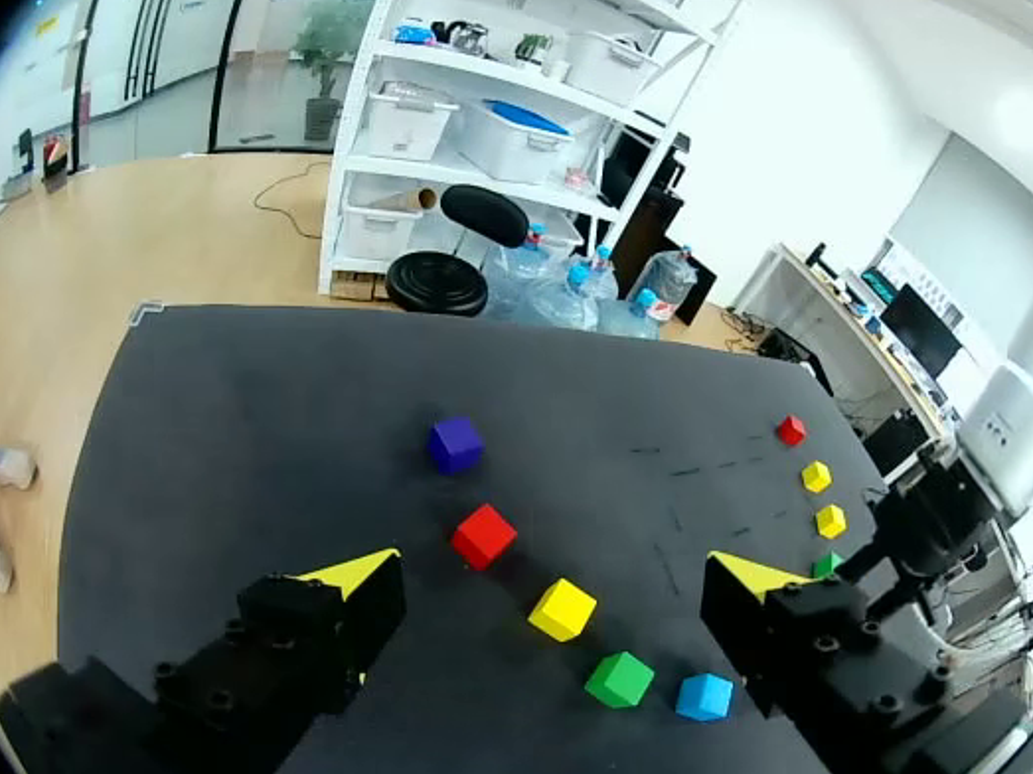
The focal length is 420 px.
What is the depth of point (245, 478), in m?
0.235
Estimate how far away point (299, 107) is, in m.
2.030
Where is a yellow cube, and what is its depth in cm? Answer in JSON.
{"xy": [561, 615], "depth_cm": 24.4}
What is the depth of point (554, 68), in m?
1.095
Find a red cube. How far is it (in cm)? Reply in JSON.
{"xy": [482, 536], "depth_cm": 26.1}
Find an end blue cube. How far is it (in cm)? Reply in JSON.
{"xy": [457, 447], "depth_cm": 30.0}
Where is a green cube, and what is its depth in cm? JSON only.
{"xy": [619, 682], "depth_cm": 22.3}
